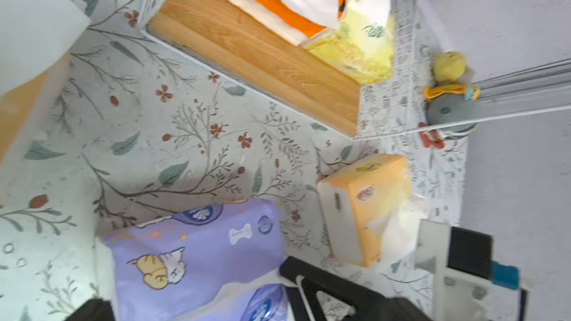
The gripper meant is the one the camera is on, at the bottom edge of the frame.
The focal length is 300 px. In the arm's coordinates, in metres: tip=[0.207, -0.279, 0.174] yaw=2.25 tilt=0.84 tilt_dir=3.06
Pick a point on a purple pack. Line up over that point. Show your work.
Purple pack: pixel (200, 250)
Spot straight below the gripper: (139, 246)
Gap right in the picture: about 0.043 m
Gap up in the picture: about -0.009 m
Picture right, in the arm's axes = (cos(yaw), sin(yaw)) = (cos(2.25), sin(2.25)) = (-0.628, 0.778)
Picture up, in the arm's axes = (-sin(yaw), cos(yaw)) = (-0.778, -0.628)
Move = gap right * picture right + gap up * picture up = 0.043 * (-0.628, 0.778) + (-0.009) * (-0.778, -0.628) = (-0.020, 0.039) m
Target = tip + move = (0.207, -0.279) + (-0.020, 0.039) = (0.187, -0.240) m
Distance to move = sqrt((-0.020)^2 + 0.039^2) = 0.044 m
Already lined up (within 0.02 m)? 0.044 >= 0.02, so no
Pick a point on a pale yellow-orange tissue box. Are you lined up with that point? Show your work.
Pale yellow-orange tissue box: pixel (360, 195)
Spot straight below the gripper: (139, 246)
Gap right in the picture: about 0.246 m
Gap up in the picture: about 0.021 m
Picture right, in the arm's axes = (cos(yaw), sin(yaw)) = (cos(2.25), sin(2.25)) = (-0.628, 0.778)
Picture up, in the arm's axes = (-sin(yaw), cos(yaw)) = (-0.778, -0.628)
Move = gap right * picture right + gap up * picture up = 0.246 * (-0.628, 0.778) + 0.021 * (-0.778, -0.628) = (-0.171, 0.178) m
Target = tip + move = (0.207, -0.279) + (-0.171, 0.178) = (0.036, -0.101) m
Distance to move = sqrt((-0.171)^2 + 0.178^2) = 0.247 m
Lined up (within 0.02 m)? 0.247 >= 0.02, so no
